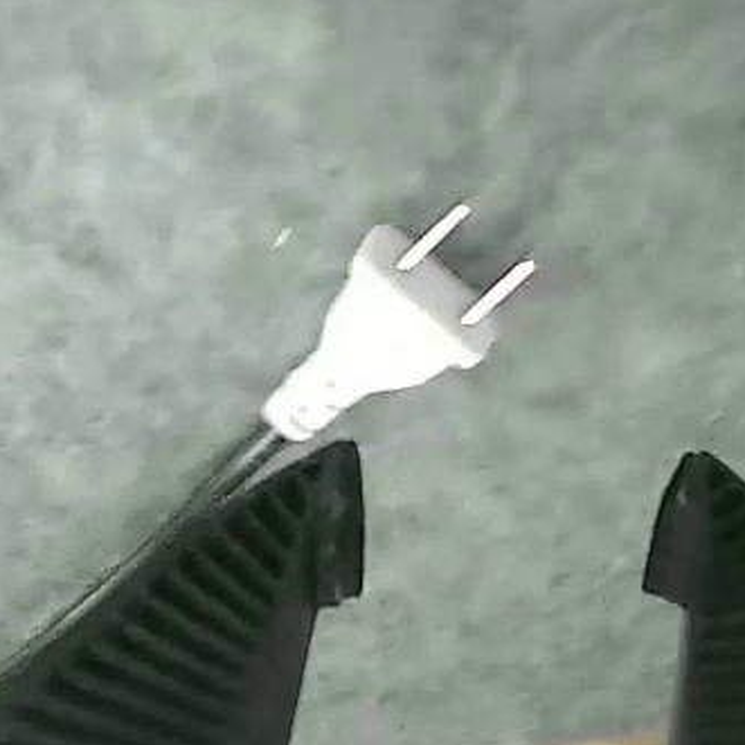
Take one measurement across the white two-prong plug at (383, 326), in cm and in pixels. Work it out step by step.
Physical size ≈ 2.1 cm
Edges: (336, 298), (454, 368)
Size in the image = √((454 − 336)² + (368 − 298)²) = 137 px
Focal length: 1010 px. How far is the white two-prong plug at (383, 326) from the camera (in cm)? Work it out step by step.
Depth = focal length × physical size ÷ size in the image = 1010 × 2.1 ÷ 137 = 15.5 cm
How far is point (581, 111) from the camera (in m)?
0.147
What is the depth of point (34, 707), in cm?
8.4
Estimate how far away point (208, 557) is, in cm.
10.6
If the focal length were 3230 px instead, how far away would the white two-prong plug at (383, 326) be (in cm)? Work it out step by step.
Depth = focal length × physical size ÷ size in the image = 3230 × 2.1 ÷ 137 = 49.5 cm
